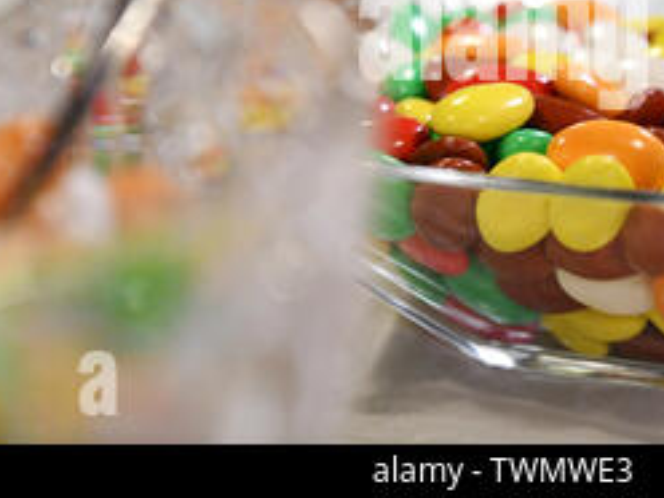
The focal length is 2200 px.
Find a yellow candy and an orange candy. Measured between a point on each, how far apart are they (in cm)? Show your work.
Yellow candy: pixel (518, 207), depth ≈ 42.0 cm
Orange candy: pixel (617, 145), depth ≈ 44.1 cm
Offset in the image plane ≈ 2.3 cm
Depth offset = 44.1 − 42.0 = 2.1 cm
Straight-line distance = √(offset in the image plane² + depth offset²) = √(2.3² + 2.1²) = 3.1 cm
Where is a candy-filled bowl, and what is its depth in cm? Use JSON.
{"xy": [662, 148], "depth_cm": 44.3}
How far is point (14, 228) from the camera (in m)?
0.347
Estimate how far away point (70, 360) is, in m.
0.351
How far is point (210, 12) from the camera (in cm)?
49.0
